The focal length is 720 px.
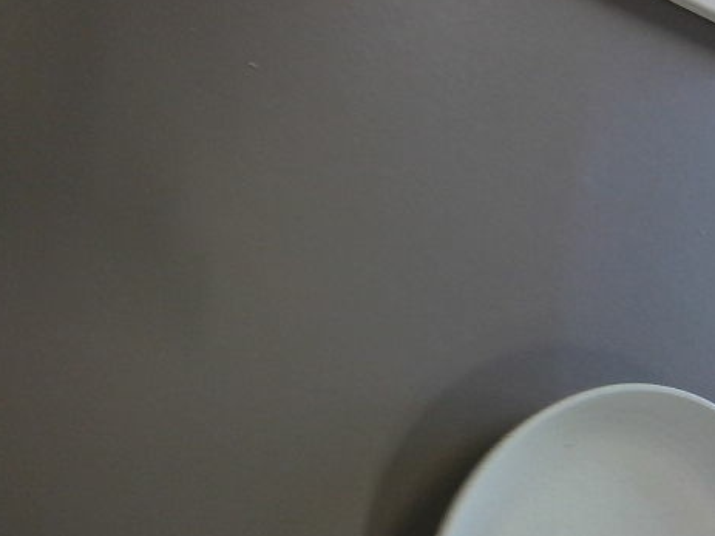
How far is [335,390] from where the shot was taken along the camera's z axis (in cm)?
27.9

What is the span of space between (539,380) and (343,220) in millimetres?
111

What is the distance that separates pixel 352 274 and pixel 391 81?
0.08 metres

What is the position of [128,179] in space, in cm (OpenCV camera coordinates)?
(-8.3, -3.2, 25.7)

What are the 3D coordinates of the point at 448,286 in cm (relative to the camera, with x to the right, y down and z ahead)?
(3.8, 0.8, 30.2)

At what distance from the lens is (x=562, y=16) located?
0.33 m

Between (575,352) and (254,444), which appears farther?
(575,352)

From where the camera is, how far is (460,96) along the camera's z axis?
31.1cm

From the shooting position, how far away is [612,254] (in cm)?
33.5

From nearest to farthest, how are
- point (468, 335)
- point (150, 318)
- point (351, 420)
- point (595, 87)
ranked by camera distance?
point (150, 318) < point (351, 420) < point (468, 335) < point (595, 87)

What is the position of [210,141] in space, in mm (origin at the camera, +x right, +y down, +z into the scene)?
(-55, -48, 270)

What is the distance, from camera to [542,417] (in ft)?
0.96

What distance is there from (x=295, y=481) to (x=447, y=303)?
0.10m

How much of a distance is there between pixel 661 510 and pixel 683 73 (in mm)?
207

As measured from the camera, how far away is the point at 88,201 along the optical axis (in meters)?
0.25

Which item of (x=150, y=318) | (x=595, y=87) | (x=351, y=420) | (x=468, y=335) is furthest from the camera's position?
(x=595, y=87)

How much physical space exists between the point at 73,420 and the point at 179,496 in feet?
0.15

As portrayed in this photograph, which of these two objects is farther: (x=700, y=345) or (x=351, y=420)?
(x=700, y=345)

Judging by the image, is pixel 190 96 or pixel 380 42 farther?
pixel 380 42

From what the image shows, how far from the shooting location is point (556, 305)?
1.053 feet

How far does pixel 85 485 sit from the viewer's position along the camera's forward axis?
0.801 ft

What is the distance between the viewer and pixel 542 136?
0.33 metres

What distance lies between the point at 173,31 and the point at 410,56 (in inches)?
3.84
